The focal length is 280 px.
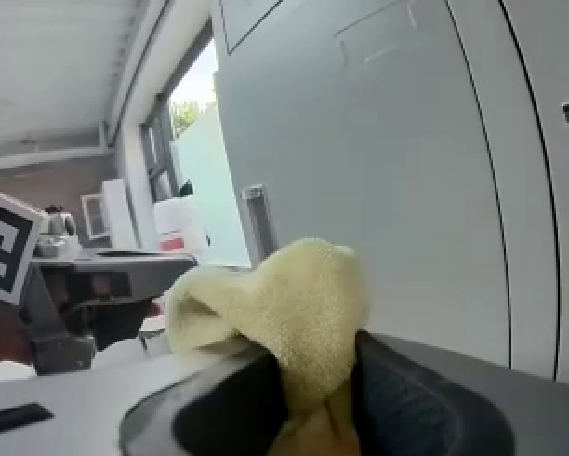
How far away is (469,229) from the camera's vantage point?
6.04 inches

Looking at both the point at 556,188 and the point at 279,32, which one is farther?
the point at 279,32

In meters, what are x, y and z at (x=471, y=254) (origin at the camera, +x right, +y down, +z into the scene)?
(0.118, 0.019, 0.156)

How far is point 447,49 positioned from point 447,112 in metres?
0.040

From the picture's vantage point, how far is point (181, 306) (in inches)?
4.74

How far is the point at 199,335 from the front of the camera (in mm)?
112

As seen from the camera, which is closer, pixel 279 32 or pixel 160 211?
pixel 279 32

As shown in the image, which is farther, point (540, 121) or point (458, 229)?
point (458, 229)

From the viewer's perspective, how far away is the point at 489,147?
131 millimetres

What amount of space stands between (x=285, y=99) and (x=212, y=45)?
2.070 metres

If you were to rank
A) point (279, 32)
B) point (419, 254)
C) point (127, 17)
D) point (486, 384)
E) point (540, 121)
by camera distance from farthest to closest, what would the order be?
1. point (127, 17)
2. point (279, 32)
3. point (419, 254)
4. point (540, 121)
5. point (486, 384)

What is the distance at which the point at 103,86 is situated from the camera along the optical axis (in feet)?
9.199

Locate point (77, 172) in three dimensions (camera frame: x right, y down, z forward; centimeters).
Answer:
(-314.8, -75.4, 376.2)

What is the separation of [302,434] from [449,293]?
0.443 feet

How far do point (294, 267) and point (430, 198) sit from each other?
0.116 m

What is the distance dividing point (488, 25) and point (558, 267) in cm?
14.7

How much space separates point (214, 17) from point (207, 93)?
75.22 inches

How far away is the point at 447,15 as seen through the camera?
0.125 metres

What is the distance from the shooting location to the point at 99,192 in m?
3.966

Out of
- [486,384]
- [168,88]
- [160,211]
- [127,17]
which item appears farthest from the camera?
[168,88]

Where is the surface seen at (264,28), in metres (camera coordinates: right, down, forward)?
(-0.026, -0.211, 0.258)

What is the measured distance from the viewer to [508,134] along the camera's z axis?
0.122 m

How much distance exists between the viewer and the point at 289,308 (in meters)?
0.097
